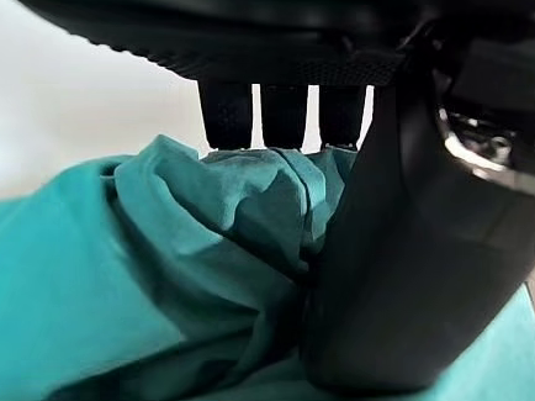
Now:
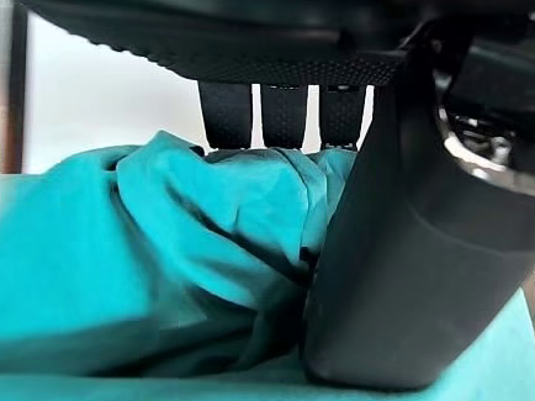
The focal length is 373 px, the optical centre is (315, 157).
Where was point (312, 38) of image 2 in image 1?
on the gripper
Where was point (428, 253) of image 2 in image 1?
on the gripper
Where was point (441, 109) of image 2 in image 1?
on the gripper
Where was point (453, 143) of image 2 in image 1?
on the gripper
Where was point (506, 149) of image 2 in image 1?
on the gripper
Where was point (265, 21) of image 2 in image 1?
on the gripper
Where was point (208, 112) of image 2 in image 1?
on the gripper
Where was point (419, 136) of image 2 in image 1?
on the gripper
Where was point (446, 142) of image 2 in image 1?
on the gripper
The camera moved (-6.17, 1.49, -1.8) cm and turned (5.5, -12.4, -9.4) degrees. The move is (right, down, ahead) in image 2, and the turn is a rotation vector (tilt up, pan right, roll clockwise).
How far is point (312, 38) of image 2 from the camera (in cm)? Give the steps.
Match in image 1: it moves with the camera, so can't triangulate
Estimated depth: about 6.5 cm
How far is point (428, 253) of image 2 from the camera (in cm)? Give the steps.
Match in image 1: it moves with the camera, so can't triangulate
Estimated depth: about 6.8 cm
